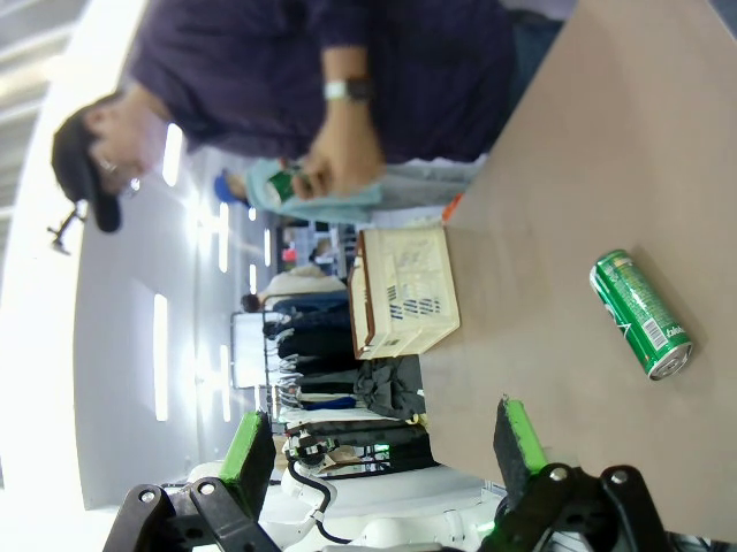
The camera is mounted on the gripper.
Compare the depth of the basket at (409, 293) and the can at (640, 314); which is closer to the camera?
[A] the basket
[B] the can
B

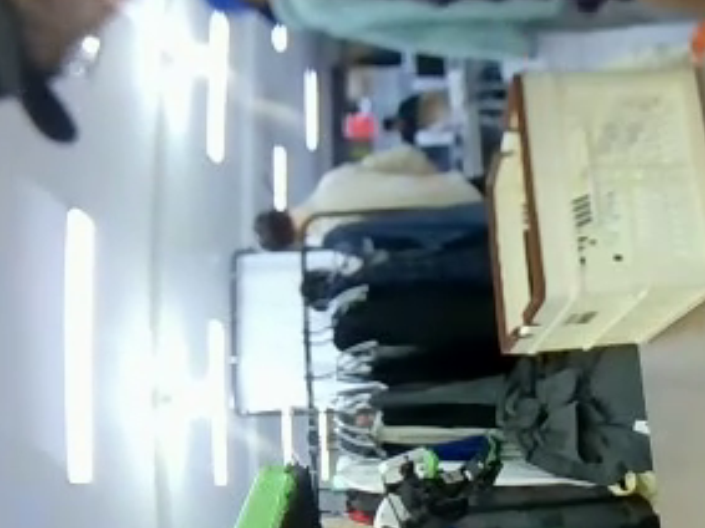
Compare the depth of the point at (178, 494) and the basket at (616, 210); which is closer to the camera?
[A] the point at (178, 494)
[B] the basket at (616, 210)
B

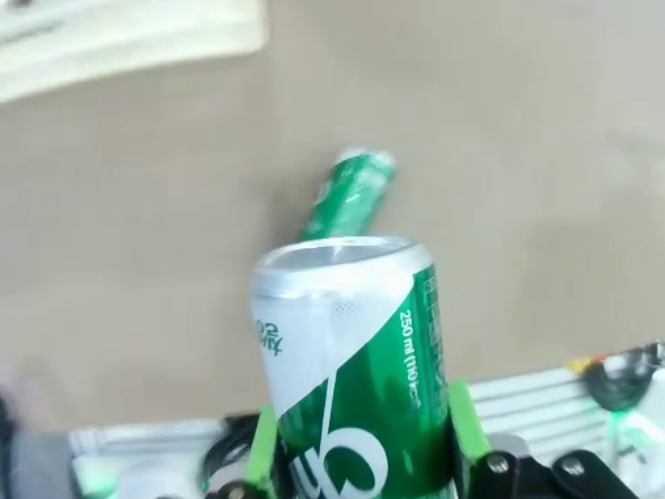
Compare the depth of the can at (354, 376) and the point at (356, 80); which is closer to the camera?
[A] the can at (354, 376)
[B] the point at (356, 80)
A

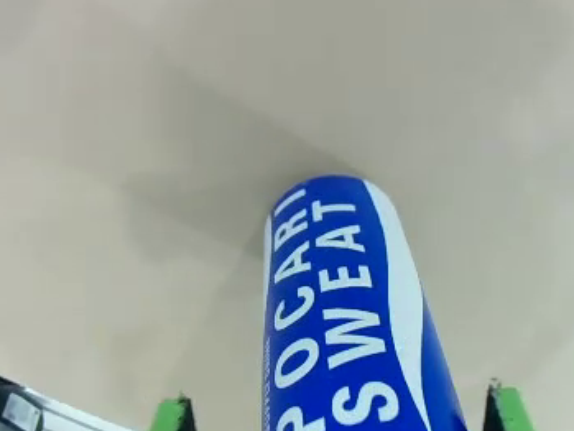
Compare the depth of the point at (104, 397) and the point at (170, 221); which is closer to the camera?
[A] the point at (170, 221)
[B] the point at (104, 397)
A

